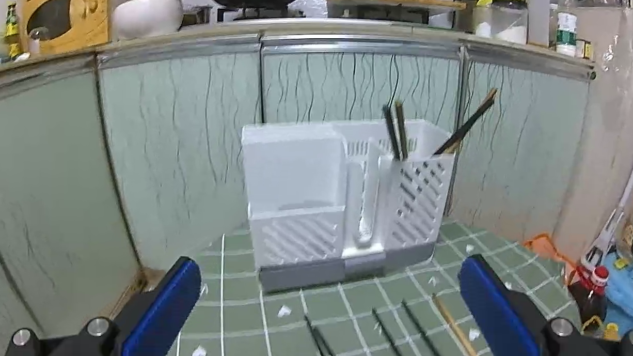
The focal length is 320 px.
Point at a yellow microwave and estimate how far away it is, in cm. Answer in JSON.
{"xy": [80, 4], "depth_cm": 67.7}
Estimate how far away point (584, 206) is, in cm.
70.2
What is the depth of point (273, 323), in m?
0.319
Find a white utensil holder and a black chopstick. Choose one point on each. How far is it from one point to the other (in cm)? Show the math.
White utensil holder: at (335, 210), depth ~ 34.1 cm
Black chopstick: at (487, 102), depth ~ 31.9 cm
Gap in the image plane ~ 20.8 cm
Depth gap = 34.1 - 31.9 = 2.2 cm
Distance = sqrt(gap in the image plane**2 + depth gap**2) = sqrt(20.8**2 + 2.2**2) = 20.9 cm
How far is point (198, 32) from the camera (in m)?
0.613
